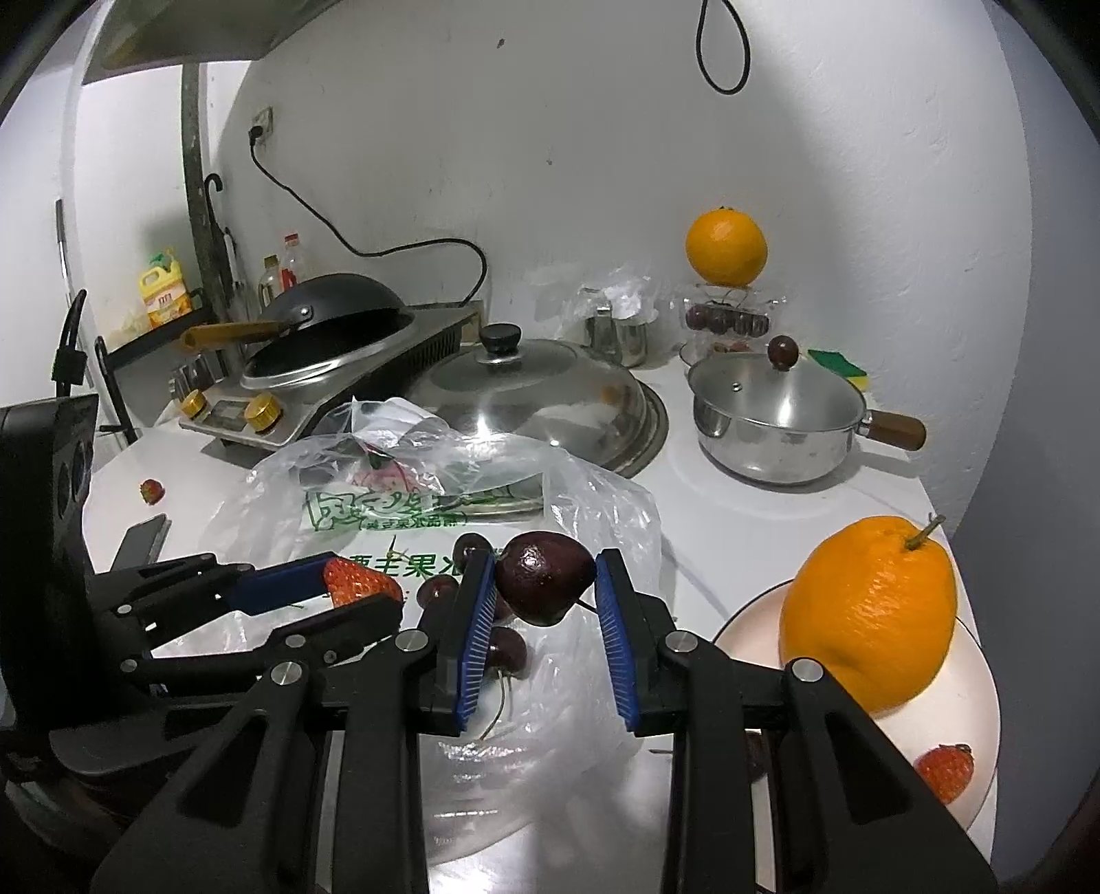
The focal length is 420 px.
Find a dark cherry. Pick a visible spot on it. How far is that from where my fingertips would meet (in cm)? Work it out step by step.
Where the fingertips would meet: at (547, 567), depth ≈ 12.9 cm
Dark cherry: at (544, 578), depth ≈ 11.1 cm
Ahead = object depth - fingertip depth = 11.1 - 12.9 = -1.8 cm
Right of the fingertips ≈ -0.1 cm
Down from the fingertips ≈ -0.2 cm
Total distance = sqrt(ahead^2 + right^2 + down^2) = sqrt((-1.8)^2 + (-0.1)^2 + (-0.2)^2) = 1.8 cm
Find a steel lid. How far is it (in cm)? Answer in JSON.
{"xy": [537, 393], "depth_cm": 37.8}
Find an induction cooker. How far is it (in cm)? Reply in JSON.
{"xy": [324, 372], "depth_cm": 43.6}
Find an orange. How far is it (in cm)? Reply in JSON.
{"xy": [726, 248], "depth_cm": 37.8}
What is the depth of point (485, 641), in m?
0.093
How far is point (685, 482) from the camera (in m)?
0.336
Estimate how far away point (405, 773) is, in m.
0.047
